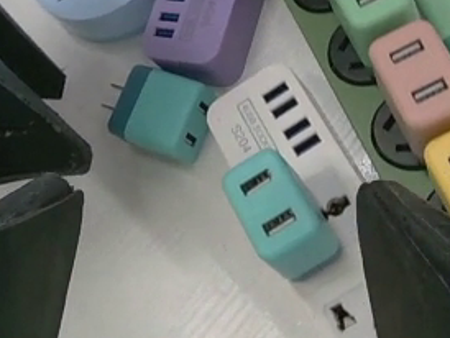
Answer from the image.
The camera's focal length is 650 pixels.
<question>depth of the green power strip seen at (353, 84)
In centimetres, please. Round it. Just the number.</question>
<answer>29</answer>
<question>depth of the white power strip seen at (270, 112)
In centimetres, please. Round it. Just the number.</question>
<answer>30</answer>
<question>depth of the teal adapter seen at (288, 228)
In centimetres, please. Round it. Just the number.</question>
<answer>23</answer>
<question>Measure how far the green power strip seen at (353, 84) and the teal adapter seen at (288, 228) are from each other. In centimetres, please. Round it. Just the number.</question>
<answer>9</answer>
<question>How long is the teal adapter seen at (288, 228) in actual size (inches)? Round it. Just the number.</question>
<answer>2</answer>
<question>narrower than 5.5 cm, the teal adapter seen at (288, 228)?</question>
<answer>yes</answer>
